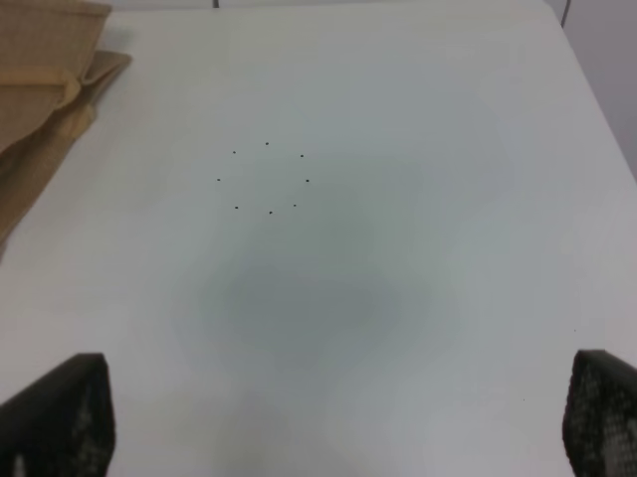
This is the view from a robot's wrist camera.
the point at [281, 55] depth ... 63.1 centimeters
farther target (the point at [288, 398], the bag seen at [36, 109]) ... The bag seen at [36, 109]
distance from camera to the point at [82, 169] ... 51.7 centimeters
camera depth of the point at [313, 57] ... 62.8 centimeters
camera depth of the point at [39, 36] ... 59.0 centimeters
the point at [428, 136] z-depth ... 54.6 centimeters
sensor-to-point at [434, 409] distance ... 37.4 centimeters
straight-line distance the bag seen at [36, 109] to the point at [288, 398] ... 35.3 centimeters
